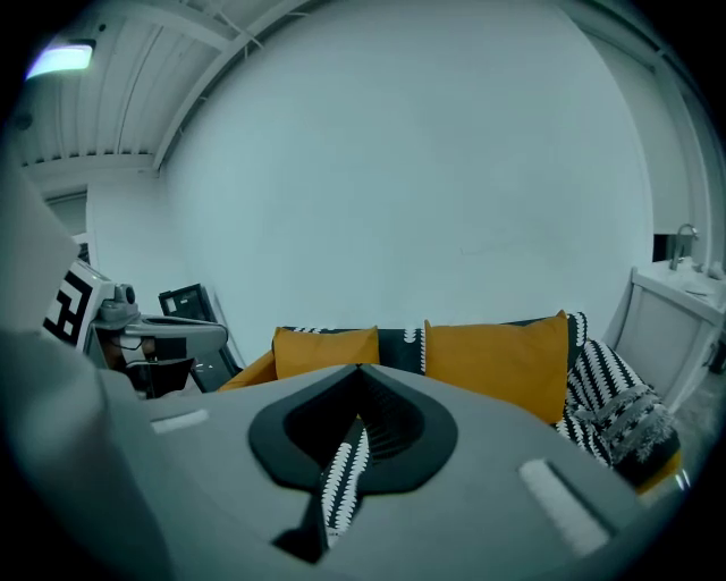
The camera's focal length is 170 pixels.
(1) Say how much deeper the spot at pixel (343,261) sits than the spot at pixel (453,312).
A. 3.9 inches B. 2.5 inches
Solution: A
(2) What is the depth value of the backrest seen at (401,345)?
A. 17.8 inches B. 25.7 inches
Solution: B
(3) Roughly how far is the backrest seen at (401,345) from the spot at pixel (304,161) in the actual scene?
A. 34.9 inches B. 72.4 inches C. 150.2 inches D. 16.8 inches
Solution: A
(4) Quick one: depth of the spot at pixel (233,287)?
A. 176.1 inches B. 86.5 inches C. 20.9 inches D. 42.5 inches
Solution: D
(5) Say which is more distant from the camera: the spot at pixel (226,286) or the spot at pixel (288,249).
A. the spot at pixel (226,286) B. the spot at pixel (288,249)
Solution: A
(6) i need the depth for the spot at pixel (301,177)
A. 11.1 inches B. 40.4 inches C. 17.1 inches D. 26.3 inches
Solution: D
(7) What is the depth value of the spot at pixel (304,161)?
A. 16.0 inches B. 25.1 inches
Solution: B
(8) If you stretched a string from the spot at pixel (288,249) straight to the spot at pixel (226,286), how long would it be?
A. 9.3 inches B. 16.7 inches C. 30.1 inches
Solution: C
